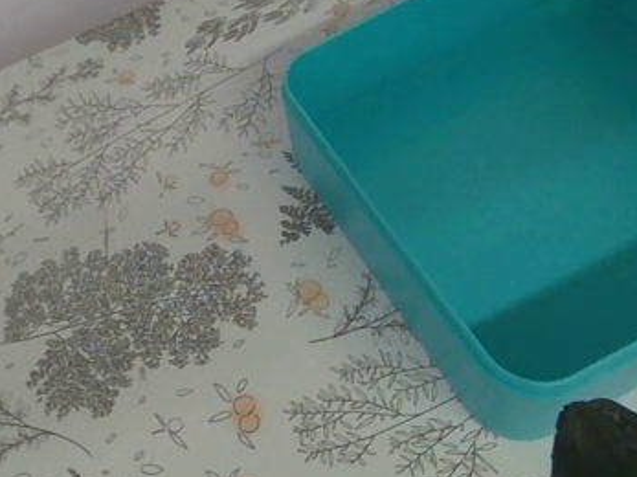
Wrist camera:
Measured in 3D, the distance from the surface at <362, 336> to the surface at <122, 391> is 4.4 inches.
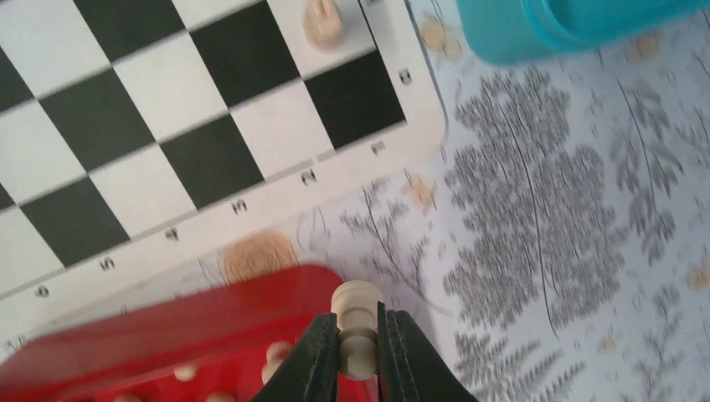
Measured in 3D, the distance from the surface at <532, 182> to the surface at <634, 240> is 3.0 inches.
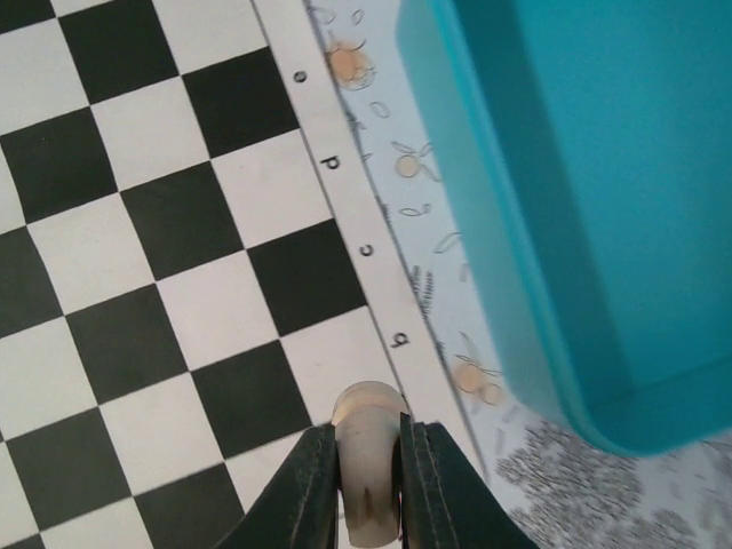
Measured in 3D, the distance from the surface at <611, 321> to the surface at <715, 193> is 2.7 inches.
